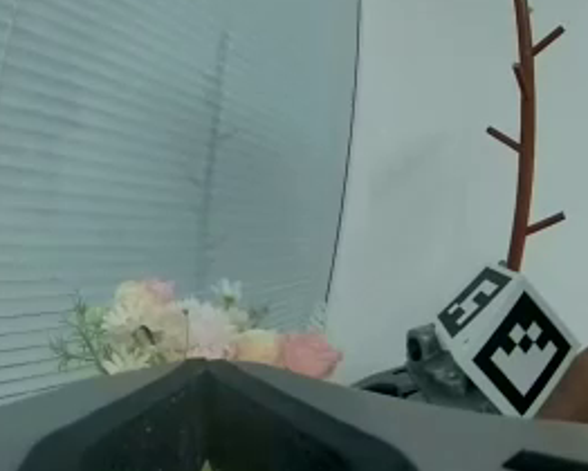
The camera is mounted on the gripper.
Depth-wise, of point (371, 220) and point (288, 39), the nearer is point (288, 39).
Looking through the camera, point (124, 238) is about 17 inches away.
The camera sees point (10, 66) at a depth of 10 inches.
